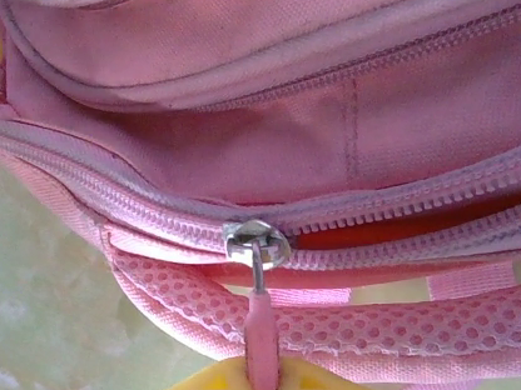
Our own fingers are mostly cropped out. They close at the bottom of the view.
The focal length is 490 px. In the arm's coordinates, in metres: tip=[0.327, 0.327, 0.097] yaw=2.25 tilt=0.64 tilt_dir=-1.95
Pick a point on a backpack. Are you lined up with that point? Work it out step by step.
Backpack: at (393, 88)
Going straight down, the gripper lands at: (306, 353)
Offset right in the picture: about 0.024 m
Offset up in the picture: about 0.067 m
Picture right, in the arm's axes = (cos(yaw), sin(yaw)) = (cos(2.25), sin(2.25)) = (-0.628, 0.778)
Picture up, in the arm's axes = (-sin(yaw), cos(yaw)) = (-0.778, -0.628)
Move = offset right * picture right + offset up * picture up = 0.024 * (-0.628, 0.778) + 0.067 * (-0.778, -0.628) = (-0.067, -0.023) m
Target = tip + move = (0.327, 0.327) + (-0.067, -0.023) = (0.260, 0.304) m
Length of the move = sqrt((-0.067)^2 + (-0.023)^2) = 0.071 m
Lined up (within 0.02 m)? 0.071 >= 0.02, so no
